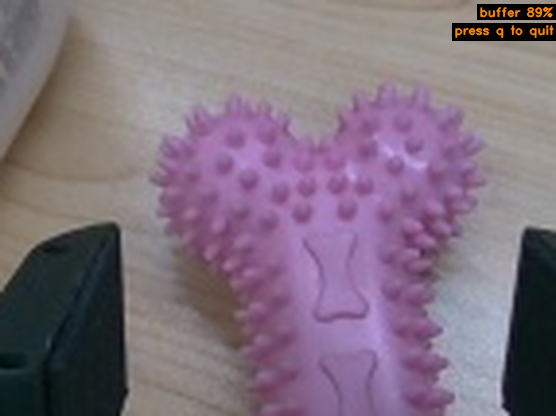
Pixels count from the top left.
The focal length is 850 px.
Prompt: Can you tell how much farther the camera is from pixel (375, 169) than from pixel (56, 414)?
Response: That's about 6.9cm.

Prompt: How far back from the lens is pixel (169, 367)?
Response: Maybe 15.9cm.

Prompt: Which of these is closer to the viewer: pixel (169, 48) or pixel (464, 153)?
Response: Pixel (464, 153) is nearer.

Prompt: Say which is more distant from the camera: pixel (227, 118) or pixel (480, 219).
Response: Pixel (480, 219) lies farther out.

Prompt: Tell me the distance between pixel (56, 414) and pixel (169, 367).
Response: I'd say 8.6cm.

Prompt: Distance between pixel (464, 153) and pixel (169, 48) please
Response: My estimate is 7.5cm.

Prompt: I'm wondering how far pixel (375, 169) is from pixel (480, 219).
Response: It's about 3.9cm.

